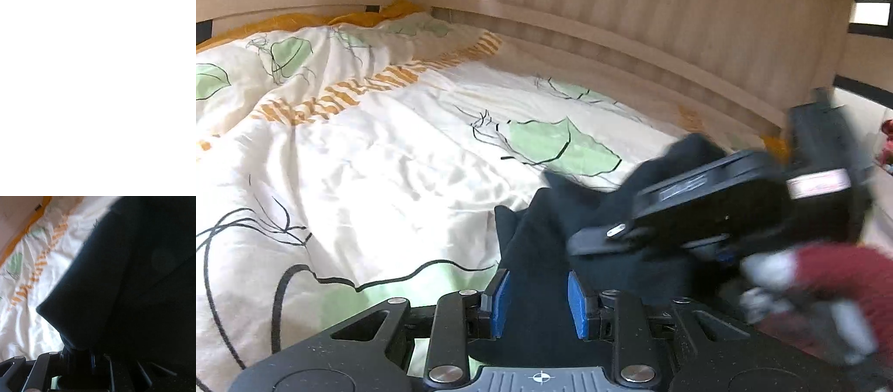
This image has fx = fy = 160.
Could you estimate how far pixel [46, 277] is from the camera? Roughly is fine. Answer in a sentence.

It's about 19 inches away.

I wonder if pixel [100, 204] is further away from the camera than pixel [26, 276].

no

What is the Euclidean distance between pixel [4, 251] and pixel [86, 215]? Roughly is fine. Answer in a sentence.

They're about 25 inches apart.

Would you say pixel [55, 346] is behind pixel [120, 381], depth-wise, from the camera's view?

yes

